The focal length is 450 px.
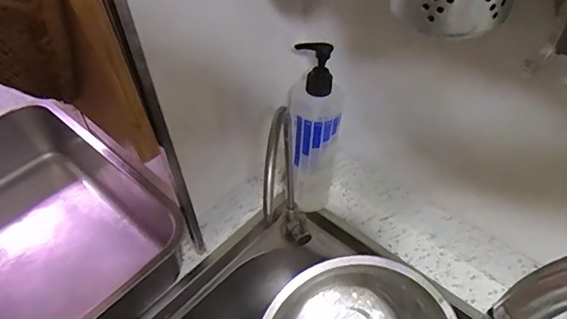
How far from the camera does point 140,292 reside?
54.9cm

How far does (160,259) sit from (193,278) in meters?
0.10

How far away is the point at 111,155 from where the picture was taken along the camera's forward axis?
59.8cm

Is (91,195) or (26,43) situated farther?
(91,195)

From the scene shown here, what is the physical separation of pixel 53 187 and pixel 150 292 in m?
0.28

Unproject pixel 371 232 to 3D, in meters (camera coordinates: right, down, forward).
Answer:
(0.122, 0.100, 0.618)

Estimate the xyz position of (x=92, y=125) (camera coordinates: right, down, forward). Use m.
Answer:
(-0.275, -0.049, 0.644)

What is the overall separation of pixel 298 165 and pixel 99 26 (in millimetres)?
300

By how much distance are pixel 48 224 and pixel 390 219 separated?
49.3 cm

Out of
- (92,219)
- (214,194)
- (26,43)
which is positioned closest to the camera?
(26,43)

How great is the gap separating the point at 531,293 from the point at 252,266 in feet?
1.37

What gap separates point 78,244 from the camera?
2.048 feet

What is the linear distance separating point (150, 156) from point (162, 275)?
0.19 metres

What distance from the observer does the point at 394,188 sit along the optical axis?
605 mm

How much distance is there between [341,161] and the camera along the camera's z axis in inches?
25.13

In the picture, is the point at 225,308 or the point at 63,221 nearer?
the point at 225,308

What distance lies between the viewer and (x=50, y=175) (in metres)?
0.71

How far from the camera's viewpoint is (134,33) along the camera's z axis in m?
0.37

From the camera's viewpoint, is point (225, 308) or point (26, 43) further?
point (225, 308)

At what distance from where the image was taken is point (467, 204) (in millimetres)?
542

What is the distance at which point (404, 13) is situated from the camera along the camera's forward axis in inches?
11.89

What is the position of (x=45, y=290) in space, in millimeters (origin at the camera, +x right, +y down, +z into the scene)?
(-313, 171, 588)

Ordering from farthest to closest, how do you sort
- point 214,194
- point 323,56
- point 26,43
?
point 214,194 → point 323,56 → point 26,43
